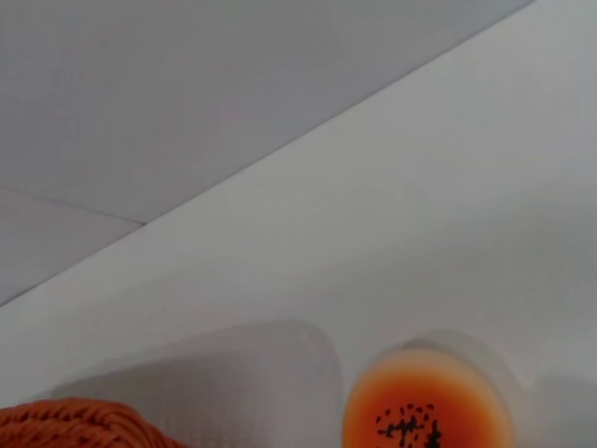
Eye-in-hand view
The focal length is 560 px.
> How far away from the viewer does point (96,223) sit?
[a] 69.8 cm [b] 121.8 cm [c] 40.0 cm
c
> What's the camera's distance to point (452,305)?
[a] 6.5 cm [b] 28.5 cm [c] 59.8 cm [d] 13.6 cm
b
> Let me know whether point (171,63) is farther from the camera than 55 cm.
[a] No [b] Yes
a
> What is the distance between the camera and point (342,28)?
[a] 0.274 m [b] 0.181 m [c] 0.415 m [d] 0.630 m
a
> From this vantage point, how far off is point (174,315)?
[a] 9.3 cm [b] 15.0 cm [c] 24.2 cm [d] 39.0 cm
d
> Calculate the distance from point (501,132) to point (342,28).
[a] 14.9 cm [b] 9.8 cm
b
